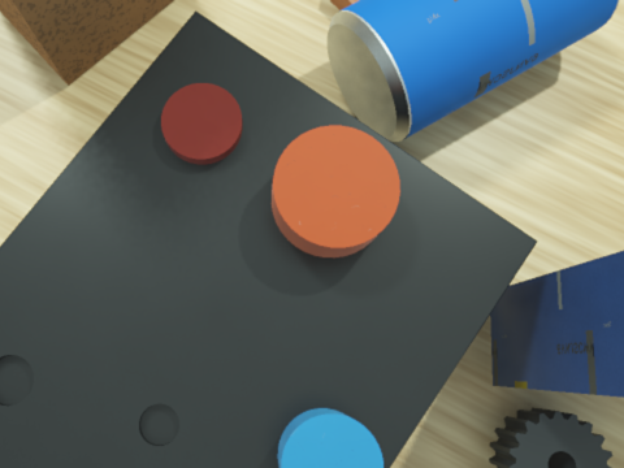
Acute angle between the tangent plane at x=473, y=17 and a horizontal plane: 16°
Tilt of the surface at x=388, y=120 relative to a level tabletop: 90°
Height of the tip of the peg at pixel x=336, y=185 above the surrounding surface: 2.0 centimetres
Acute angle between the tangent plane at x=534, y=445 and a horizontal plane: 0°
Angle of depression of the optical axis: 77°
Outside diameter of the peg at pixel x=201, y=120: 3.0 centimetres
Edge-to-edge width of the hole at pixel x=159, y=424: 1.4 centimetres
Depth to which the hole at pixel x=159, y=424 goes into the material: 0.3 centimetres
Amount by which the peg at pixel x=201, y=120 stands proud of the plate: 0.6 centimetres
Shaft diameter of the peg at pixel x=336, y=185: 4.4 centimetres
